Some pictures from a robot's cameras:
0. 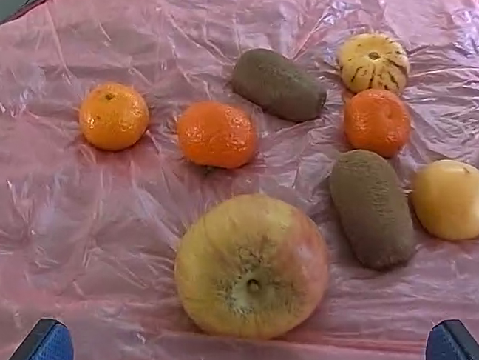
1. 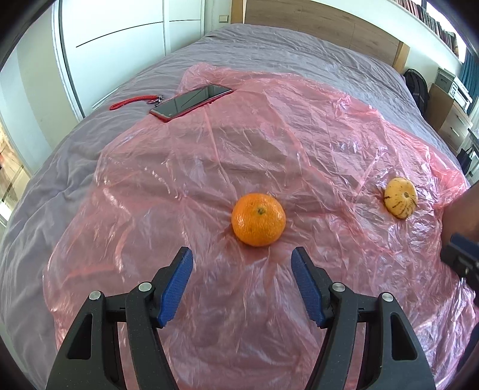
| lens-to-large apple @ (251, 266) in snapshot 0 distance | 187 mm. |
